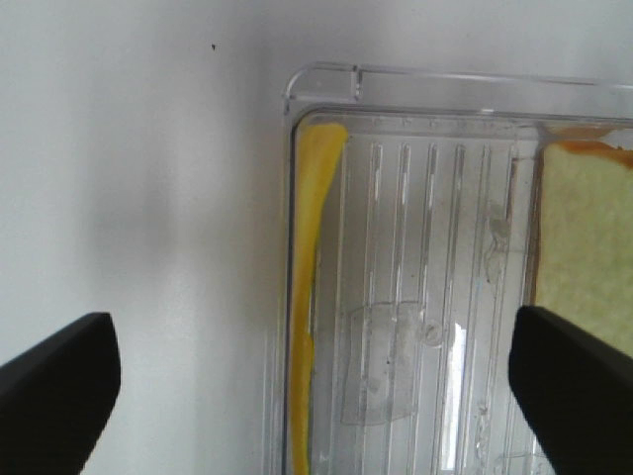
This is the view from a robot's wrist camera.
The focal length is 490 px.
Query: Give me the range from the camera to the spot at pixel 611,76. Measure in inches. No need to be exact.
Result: Close to 8 inches.
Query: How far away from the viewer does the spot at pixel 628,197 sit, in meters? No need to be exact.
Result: Depth: 0.15 meters.
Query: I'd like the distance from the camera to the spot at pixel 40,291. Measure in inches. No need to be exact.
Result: Roughly 7 inches from the viewpoint.
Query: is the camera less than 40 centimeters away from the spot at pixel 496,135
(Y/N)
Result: Y
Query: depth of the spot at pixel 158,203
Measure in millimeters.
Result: Its depth is about 176 millimeters.
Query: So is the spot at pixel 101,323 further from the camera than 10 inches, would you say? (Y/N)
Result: N
